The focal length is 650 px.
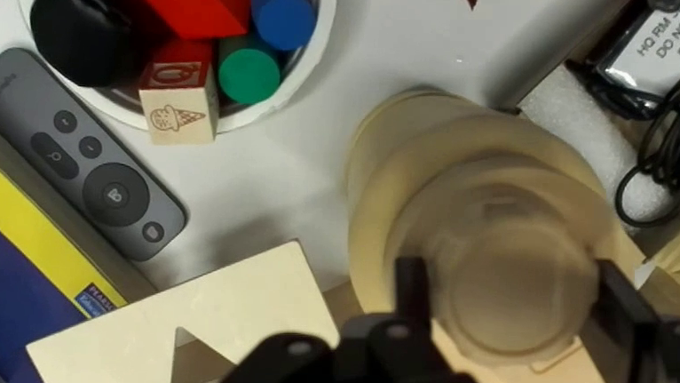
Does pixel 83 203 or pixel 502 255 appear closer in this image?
pixel 502 255

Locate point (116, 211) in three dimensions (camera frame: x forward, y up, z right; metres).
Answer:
(0.405, -0.012, -0.135)

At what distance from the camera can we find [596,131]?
15.31 inches

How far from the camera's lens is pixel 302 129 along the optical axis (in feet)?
1.334

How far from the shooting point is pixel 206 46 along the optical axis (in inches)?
13.44

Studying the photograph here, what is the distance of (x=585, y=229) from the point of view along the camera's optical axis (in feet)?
0.544

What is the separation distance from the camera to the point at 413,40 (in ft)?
1.304

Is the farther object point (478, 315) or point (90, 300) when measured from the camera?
point (90, 300)

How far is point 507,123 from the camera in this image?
20.6 cm

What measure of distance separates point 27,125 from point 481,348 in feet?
1.091

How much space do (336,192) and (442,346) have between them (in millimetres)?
256

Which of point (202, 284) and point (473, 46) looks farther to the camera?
point (473, 46)

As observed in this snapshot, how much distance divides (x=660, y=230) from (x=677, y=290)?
0.137ft

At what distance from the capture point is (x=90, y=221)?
0.406 m

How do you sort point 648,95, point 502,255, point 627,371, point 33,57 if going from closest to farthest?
point 627,371 < point 502,255 < point 648,95 < point 33,57

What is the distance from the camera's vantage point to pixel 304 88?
0.402 metres

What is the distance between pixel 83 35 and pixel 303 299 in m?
0.159

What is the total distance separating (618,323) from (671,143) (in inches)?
10.39

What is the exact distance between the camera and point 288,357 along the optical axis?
0.373 feet

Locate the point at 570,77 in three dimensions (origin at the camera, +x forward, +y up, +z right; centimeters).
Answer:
(38.2, 6.7, 13.7)

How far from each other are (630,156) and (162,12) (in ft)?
0.920

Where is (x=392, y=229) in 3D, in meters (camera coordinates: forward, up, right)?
(0.197, -0.012, 0.016)

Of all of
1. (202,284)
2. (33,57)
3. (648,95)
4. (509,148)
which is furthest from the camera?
(33,57)
